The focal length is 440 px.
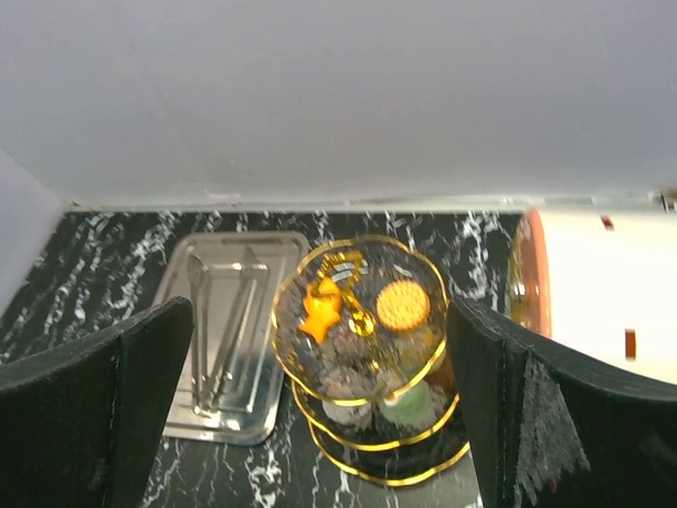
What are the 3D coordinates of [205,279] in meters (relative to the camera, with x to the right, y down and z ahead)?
(-0.229, 0.045, 0.754)

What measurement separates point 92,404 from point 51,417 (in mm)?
13

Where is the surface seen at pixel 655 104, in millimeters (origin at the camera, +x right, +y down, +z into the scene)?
(394, -186, 531)

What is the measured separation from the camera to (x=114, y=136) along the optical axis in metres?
0.765

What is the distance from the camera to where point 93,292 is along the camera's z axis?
79.9 cm

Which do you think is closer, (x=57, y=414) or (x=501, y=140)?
(x=57, y=414)

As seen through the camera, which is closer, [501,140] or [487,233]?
[501,140]

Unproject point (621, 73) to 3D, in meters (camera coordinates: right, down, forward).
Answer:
(0.336, -0.214, 0.507)

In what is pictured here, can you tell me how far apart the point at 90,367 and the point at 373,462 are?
1.707 feet

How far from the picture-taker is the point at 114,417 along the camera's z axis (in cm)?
9.5

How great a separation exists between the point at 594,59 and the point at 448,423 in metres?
0.471

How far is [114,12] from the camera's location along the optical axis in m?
0.569

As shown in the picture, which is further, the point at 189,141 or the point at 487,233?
the point at 189,141

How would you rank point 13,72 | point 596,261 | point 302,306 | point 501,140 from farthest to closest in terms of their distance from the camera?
1. point 13,72
2. point 501,140
3. point 302,306
4. point 596,261

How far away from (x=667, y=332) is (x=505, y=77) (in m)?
0.360

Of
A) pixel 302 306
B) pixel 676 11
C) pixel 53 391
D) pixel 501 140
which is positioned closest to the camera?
pixel 53 391

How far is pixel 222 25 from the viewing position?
1.825 feet

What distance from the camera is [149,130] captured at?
739 mm

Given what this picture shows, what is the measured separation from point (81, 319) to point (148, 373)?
77.8 centimetres

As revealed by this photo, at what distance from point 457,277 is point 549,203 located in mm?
202

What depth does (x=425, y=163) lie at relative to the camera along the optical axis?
688 mm

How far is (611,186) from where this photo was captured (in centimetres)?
65.7

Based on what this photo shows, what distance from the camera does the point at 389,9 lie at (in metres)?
0.499
